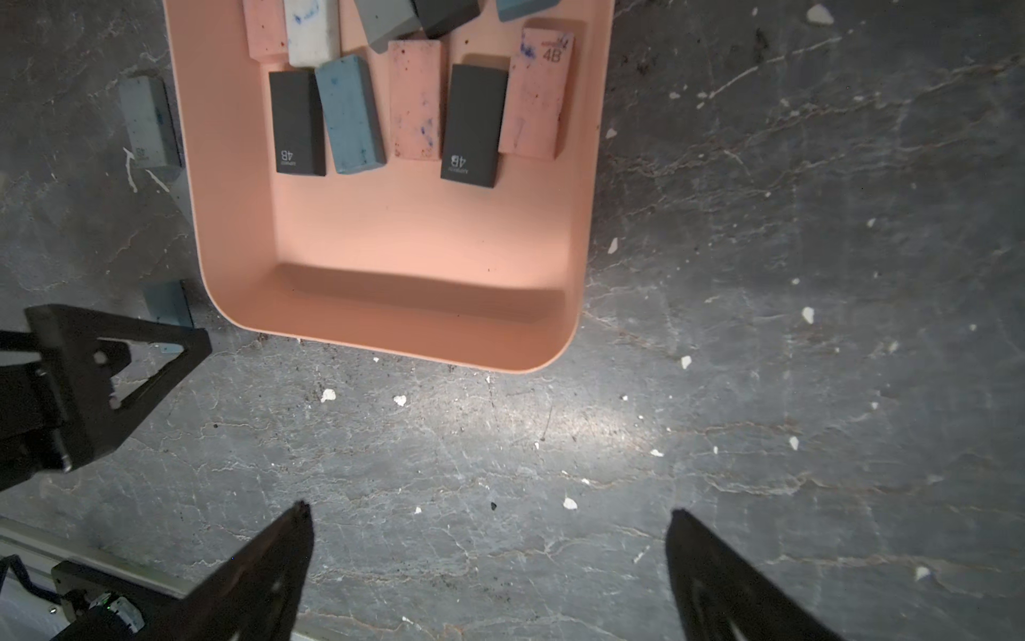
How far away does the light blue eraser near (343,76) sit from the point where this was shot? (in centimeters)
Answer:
17.2
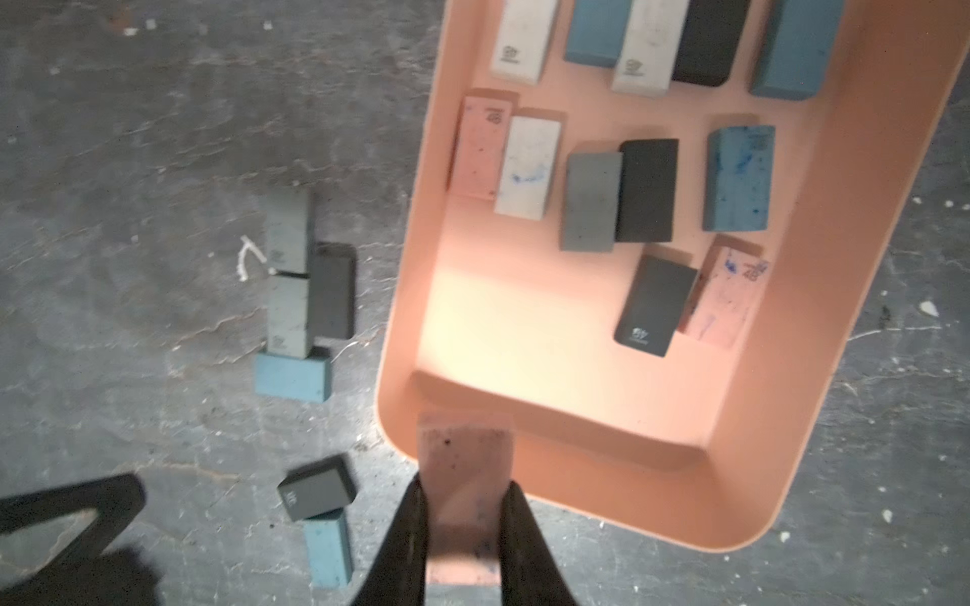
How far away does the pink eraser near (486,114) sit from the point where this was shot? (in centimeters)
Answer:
17.1
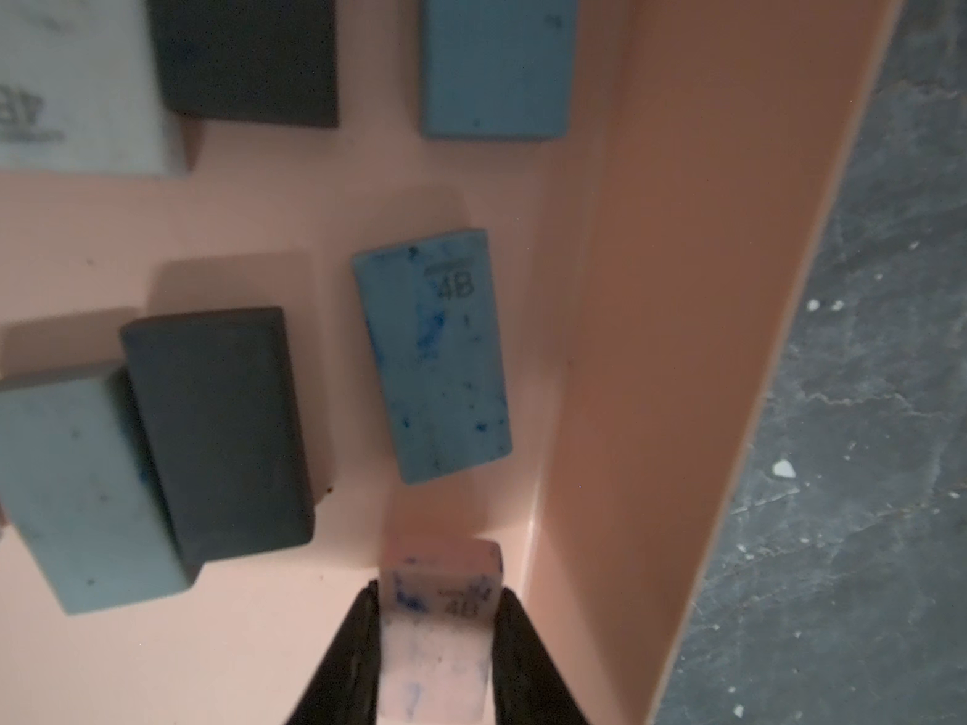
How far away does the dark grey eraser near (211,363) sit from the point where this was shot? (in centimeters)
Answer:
7.3
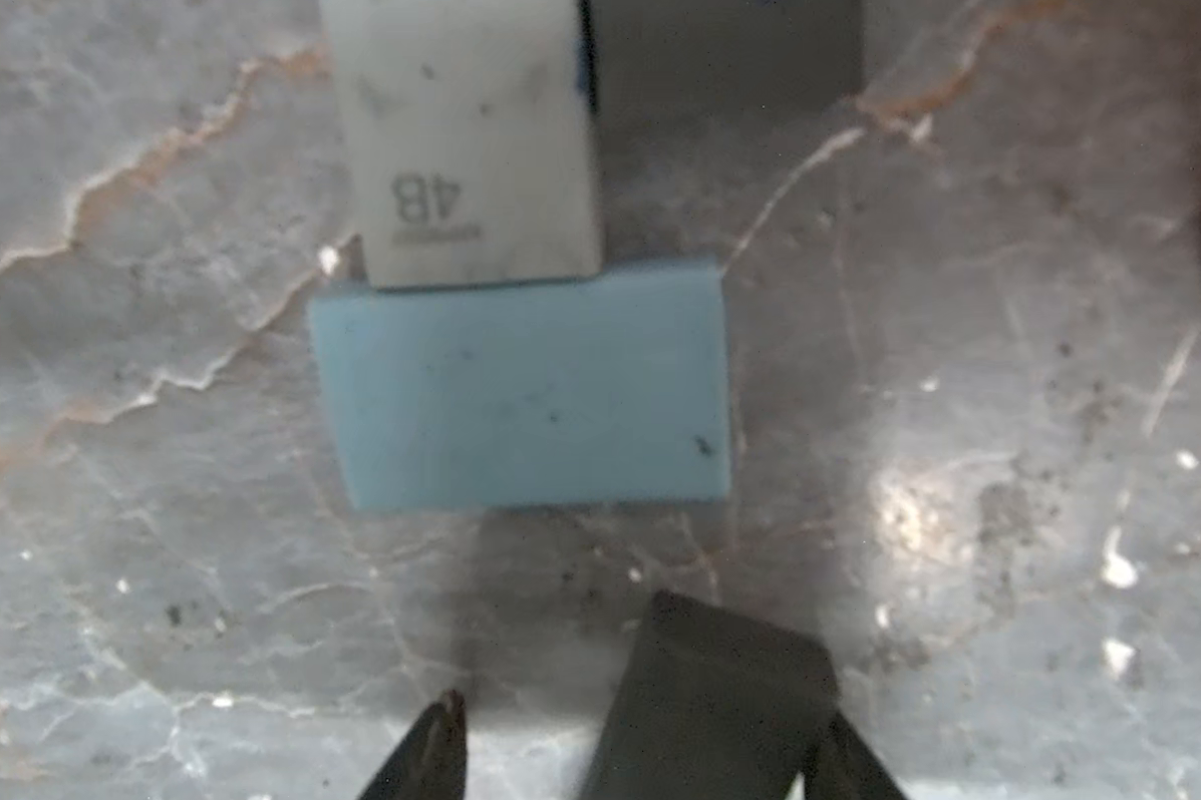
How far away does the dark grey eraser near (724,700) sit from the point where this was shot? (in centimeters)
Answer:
8.6
